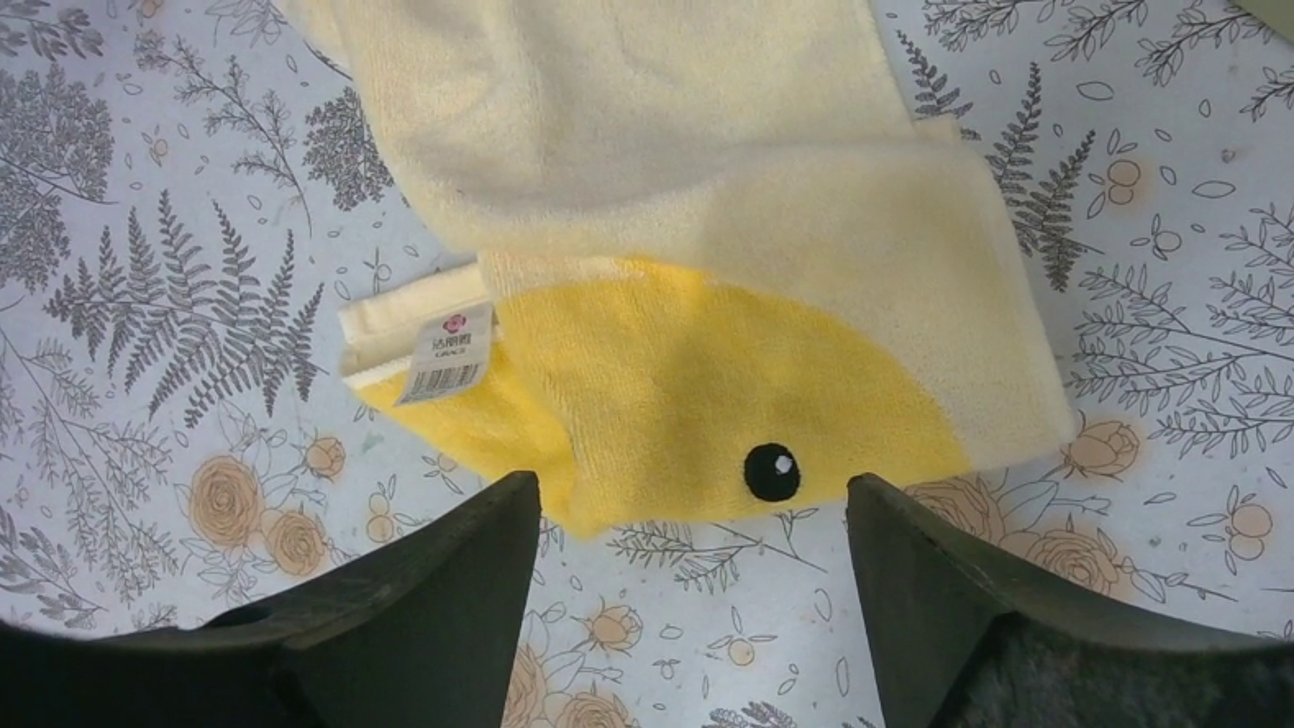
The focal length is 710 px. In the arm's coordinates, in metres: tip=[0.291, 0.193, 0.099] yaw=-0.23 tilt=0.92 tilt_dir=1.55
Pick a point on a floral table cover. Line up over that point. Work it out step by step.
Floral table cover: at (204, 217)
Spot straight below the gripper: (765, 457)
Error right in the image ≈ -0.248 m
Error up in the image ≈ 0.098 m
Image right, in the arm's axes = (cos(yaw), sin(yaw)) = (cos(-0.23), sin(-0.23)) = (0.974, -0.228)
Image up, in the arm's axes = (-sin(yaw), cos(yaw)) = (0.228, 0.974)
Move = error right × image right + error up × image up = -0.248 × (0.974, -0.228) + 0.098 × (0.228, 0.974) = (-0.219, 0.152) m
Target = tip + move = (0.291, 0.193) + (-0.219, 0.152) = (0.072, 0.345) m
Distance to move = √((-0.219)² + 0.152²) = 0.267 m
Lined up before moving (within 0.02 m)? 0.267 ≥ 0.02, so no
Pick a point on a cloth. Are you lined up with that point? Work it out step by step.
Cloth: at (696, 187)
Spot straight below the gripper: (765, 457)
Error right in the image ≈ -0.017 m
Error up in the image ≈ 0.082 m
Image right, in the arm's axes = (cos(yaw), sin(yaw)) = (cos(-0.23), sin(-0.23)) = (0.974, -0.228)
Image up, in the arm's axes = (-sin(yaw), cos(yaw)) = (0.228, 0.974)
Move = error right × image right + error up × image up = -0.017 × (0.974, -0.228) + 0.082 × (0.228, 0.974) = (0.002, 0.084) m
Target = tip + move = (0.291, 0.193) + (0.002, 0.084) = (0.293, 0.277) m
Distance to move = √(0.002² + 0.084²) = 0.084 m
Lined up (within 0.02 m)? 0.084 ≥ 0.02, so no
